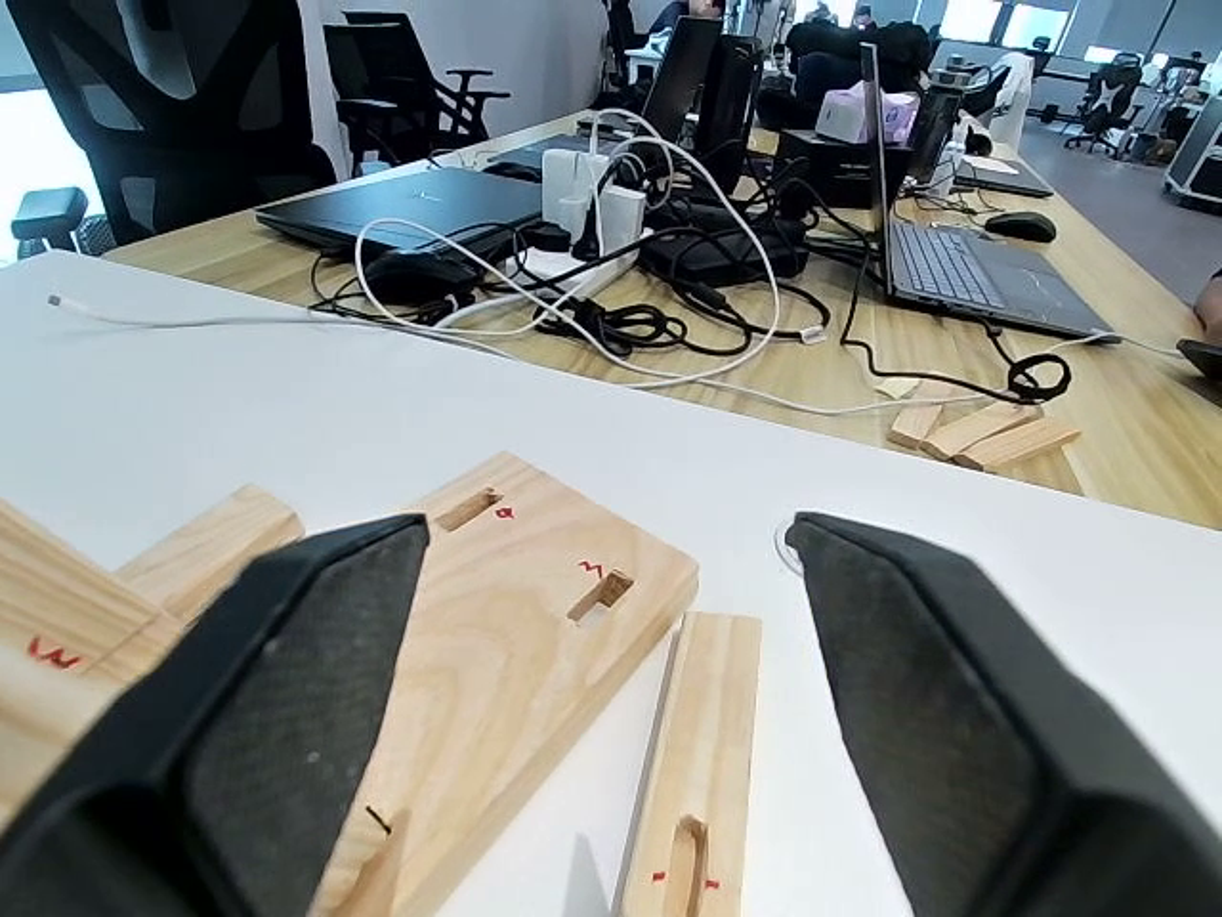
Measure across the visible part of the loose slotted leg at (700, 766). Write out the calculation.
True size ~ 3.5 cm
Endpoints: (653, 763), (748, 771)
Apparent size = sqrt((748 - 653)**2 + (771 - 763)**2) = 95 px
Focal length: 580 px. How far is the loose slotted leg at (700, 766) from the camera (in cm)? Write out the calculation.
Depth = focal length * true size / apparent size = 580 * 3.5 / 95 = 21.4 cm
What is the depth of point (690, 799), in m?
0.204
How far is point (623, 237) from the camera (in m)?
0.620
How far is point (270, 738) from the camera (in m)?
0.062
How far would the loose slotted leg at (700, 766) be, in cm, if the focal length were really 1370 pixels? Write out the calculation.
Depth = focal length * true size / apparent size = 1370 * 3.5 / 95 = 50.5 cm
